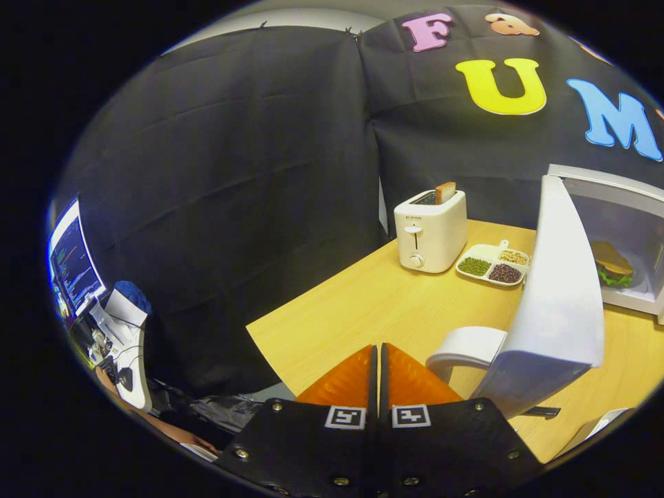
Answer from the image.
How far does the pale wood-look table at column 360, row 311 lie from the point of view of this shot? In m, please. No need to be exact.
0.42

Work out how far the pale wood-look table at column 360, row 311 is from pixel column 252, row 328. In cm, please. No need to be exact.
23

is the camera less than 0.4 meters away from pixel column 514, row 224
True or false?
False

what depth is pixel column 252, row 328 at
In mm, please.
429

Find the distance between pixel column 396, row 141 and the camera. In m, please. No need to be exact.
0.83

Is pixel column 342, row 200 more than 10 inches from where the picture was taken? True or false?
True

